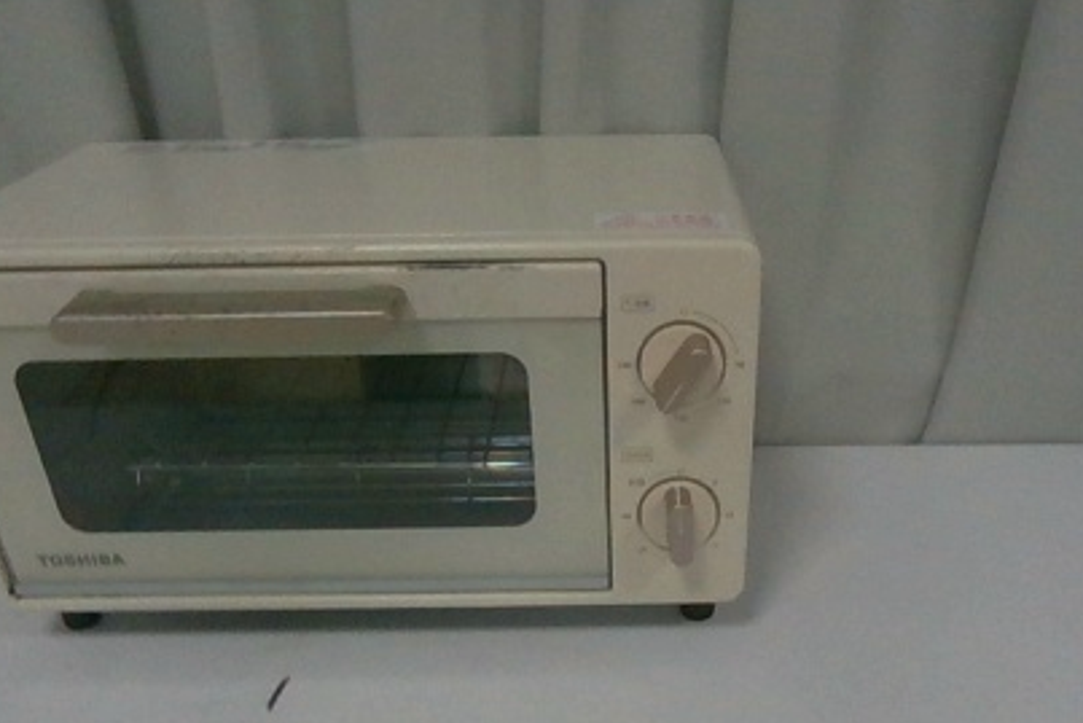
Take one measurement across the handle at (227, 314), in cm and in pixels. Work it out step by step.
Actual size ~ 13.2 cm
Edge pixels: (52, 318), (401, 311)
Size in the image = sqrt((401 - 52)**2 + (318 - 311)**2) = 349 px
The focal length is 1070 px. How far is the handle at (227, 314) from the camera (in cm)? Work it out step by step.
Depth = focal length * actual size / size in the image = 1070 * 13.2 / 349 = 40.5 cm
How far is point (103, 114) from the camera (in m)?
0.544
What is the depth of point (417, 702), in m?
0.490
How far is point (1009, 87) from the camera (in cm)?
55.2
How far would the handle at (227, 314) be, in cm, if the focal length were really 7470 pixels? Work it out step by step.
Depth = focal length * actual size / size in the image = 7470 * 13.2 / 349 = 282.5 cm
